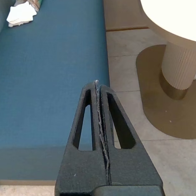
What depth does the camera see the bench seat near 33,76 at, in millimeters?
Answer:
749
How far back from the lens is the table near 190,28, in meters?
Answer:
0.39
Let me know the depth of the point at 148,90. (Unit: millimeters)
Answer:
1195
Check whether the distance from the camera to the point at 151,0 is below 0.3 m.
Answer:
no
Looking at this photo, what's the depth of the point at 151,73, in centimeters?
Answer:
128
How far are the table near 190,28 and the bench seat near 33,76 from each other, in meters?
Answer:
0.55
